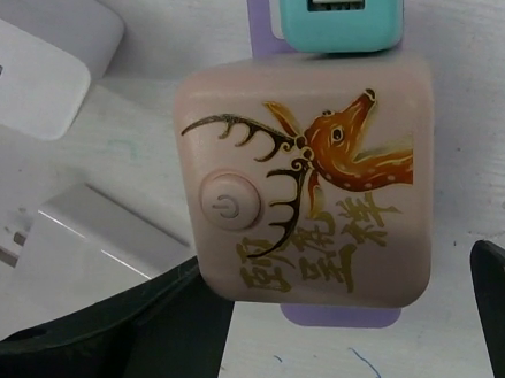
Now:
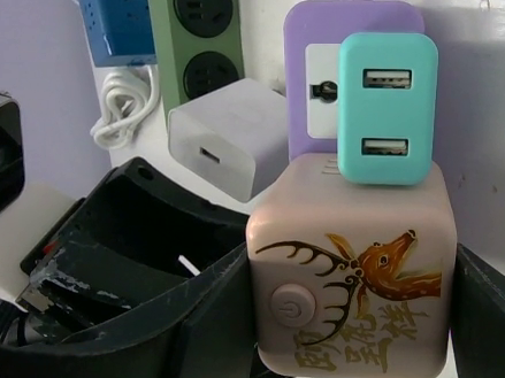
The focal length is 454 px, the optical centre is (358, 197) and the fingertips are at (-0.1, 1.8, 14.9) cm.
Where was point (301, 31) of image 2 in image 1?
out of view
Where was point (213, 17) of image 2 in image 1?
out of view
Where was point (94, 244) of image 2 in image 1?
out of view
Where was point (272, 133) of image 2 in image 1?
[85, 31]
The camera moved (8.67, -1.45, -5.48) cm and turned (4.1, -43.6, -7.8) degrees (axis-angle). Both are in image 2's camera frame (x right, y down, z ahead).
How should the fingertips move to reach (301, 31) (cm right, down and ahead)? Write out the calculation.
In image 1: out of view, so can't triangulate
Estimated depth ≈ 14.8 cm
Right of the camera = (x - centre x) · depth / focal length = (301 - 358) · 14.8 / 454 = -1.9 cm
Down from the camera = (y - centre y) · depth / focal length = (31 - 197) · 14.8 / 454 = -5.4 cm
Offset = (right, down, depth) - fingertips = (-1.9, -5.4, 14.8) - (-0.1, 1.8, 14.9) = (-1.8, -7.2, -0.1) cm
Is that point where the fingertips would close? no
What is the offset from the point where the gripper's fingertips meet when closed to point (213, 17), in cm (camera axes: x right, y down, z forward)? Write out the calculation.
In image 1: out of view, so can't triangulate
Estimated depth ≈ 27.2 cm
Right of the camera ≈ -8.8 cm
Down from the camera ≈ -10.9 cm
Offset = (right, down, depth) - fingertips = (-8.8, -10.9, 27.2) - (-0.1, 1.8, 14.9) = (-8.7, -12.7, 12.3) cm
Is that point where the fingertips would close? no
